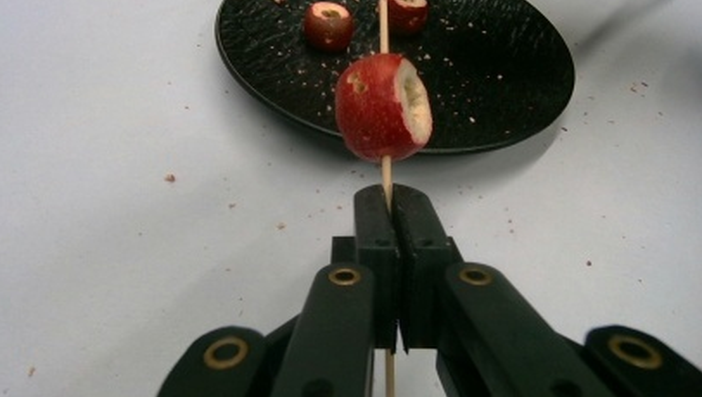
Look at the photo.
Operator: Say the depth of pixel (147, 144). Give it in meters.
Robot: 0.180 m
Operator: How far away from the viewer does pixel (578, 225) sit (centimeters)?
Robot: 17.6 cm
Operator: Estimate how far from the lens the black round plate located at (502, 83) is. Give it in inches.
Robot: 8.5 in
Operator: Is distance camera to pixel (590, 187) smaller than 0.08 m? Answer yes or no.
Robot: No
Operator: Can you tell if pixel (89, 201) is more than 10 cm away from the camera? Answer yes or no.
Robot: Yes
